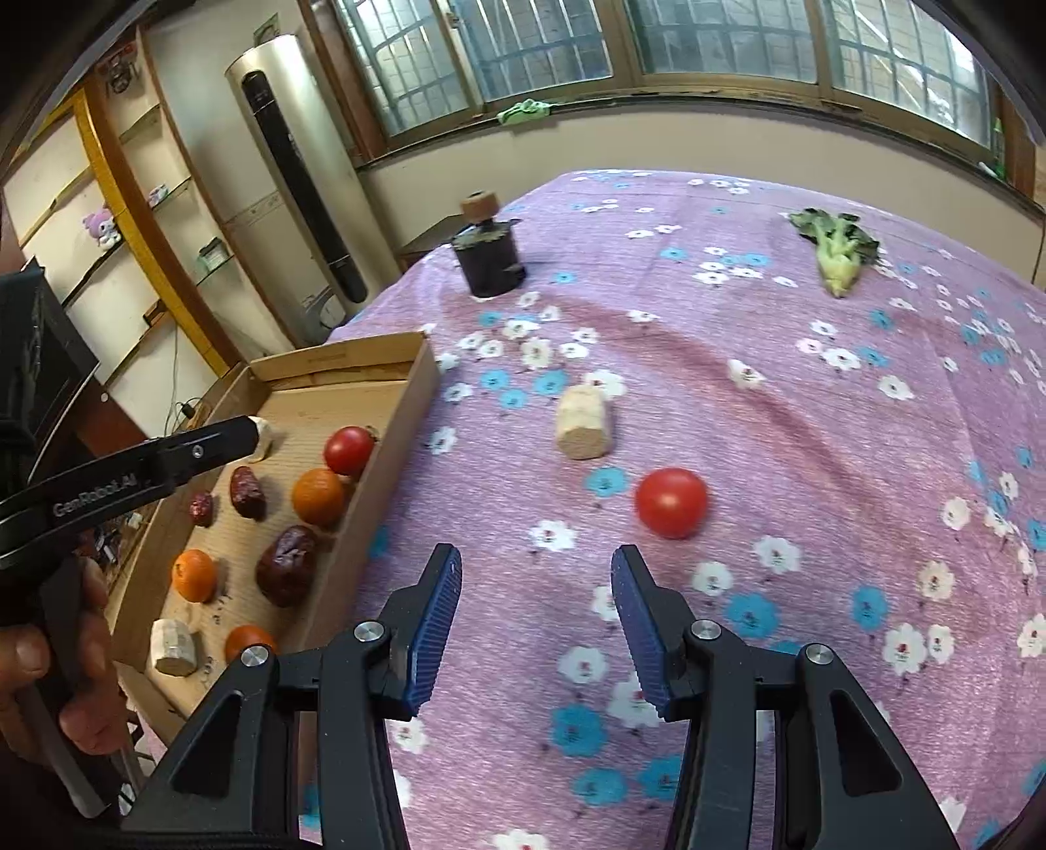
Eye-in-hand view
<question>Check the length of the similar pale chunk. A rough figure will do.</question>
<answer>About 4 centimeters</answer>
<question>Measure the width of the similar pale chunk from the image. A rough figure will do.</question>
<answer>About 3 centimeters</answer>
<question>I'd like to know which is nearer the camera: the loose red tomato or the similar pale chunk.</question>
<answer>The loose red tomato</answer>
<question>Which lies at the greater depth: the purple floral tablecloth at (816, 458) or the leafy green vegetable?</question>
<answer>The leafy green vegetable</answer>
